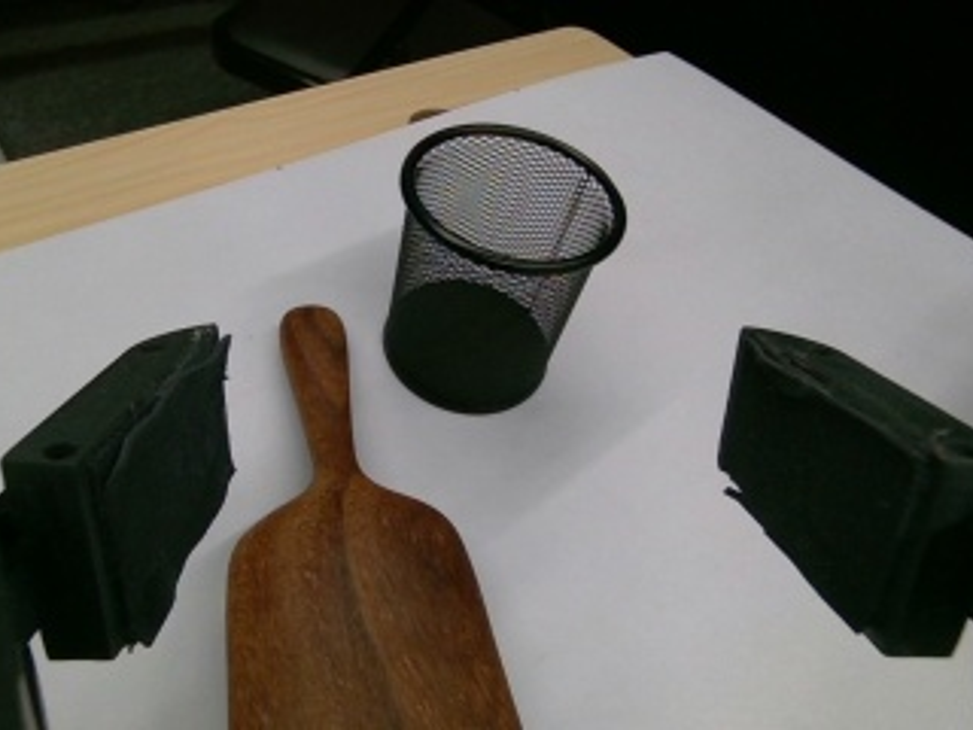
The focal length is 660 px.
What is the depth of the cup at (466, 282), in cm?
29.5
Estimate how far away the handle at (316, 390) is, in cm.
26.7
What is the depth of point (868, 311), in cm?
40.7
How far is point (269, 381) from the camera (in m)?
0.303
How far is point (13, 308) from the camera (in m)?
0.306
